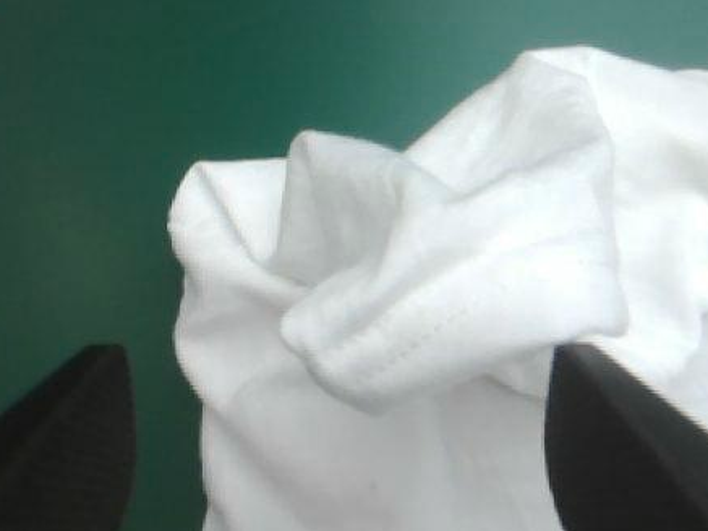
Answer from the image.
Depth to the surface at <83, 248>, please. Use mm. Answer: About 251 mm.
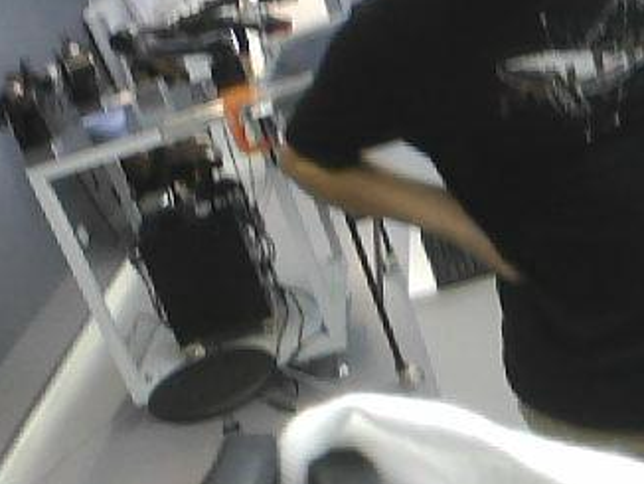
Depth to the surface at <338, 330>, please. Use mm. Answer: About 2904 mm.
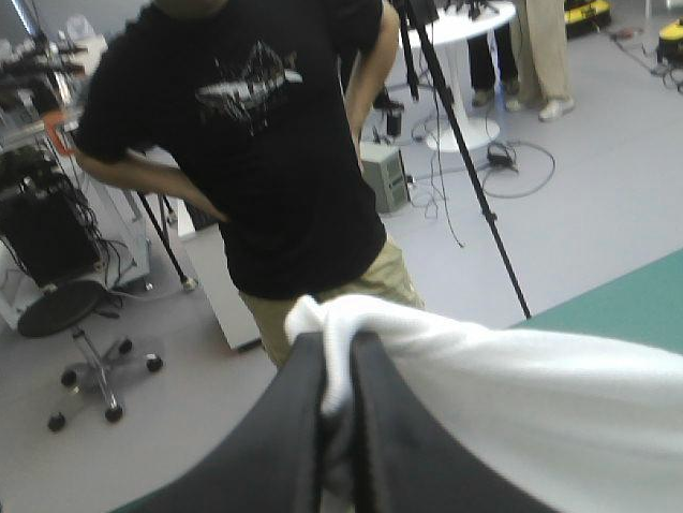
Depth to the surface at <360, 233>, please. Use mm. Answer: About 1020 mm.
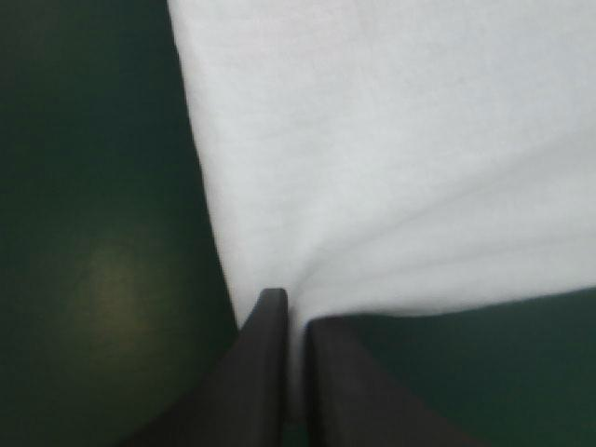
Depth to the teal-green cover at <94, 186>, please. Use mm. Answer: About 161 mm.
